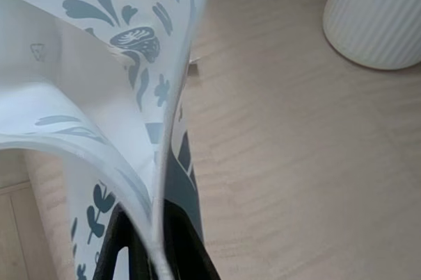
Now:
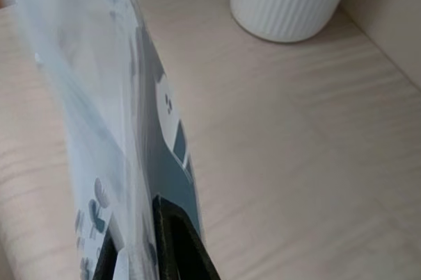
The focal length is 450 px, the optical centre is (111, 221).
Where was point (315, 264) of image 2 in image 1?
out of view
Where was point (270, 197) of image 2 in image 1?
[357, 248]
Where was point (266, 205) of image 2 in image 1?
[352, 256]
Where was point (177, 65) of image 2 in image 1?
[258, 85]
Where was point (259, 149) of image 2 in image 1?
[347, 190]
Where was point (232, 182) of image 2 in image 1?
[314, 225]
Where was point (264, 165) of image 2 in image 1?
[352, 210]
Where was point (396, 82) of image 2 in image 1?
out of view
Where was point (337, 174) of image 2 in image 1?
out of view
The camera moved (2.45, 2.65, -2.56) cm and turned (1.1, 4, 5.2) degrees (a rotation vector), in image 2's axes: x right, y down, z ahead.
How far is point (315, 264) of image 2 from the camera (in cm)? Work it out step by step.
In image 1: out of view, so can't triangulate
Depth by eye ≈ 29.8 cm
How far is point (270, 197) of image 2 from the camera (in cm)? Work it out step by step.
In image 1: (357, 248)
Lens distortion: small
Without the rotation = (357, 248) rotated by (-1.1, -4, -5.2) degrees = (320, 235)
Disparity in x = 320 - 270 = 50 px
Pixels from centre = 320 - 111 = 209 px
Depth = (focal length · move right - pixels from centre · move ahead) / disparity = (450 · 2.45 - 209 · (-2.56)) / 50 = (1102.5 - (-535.04)) / 50 = 1637.54 / 50 = 32.8 cm
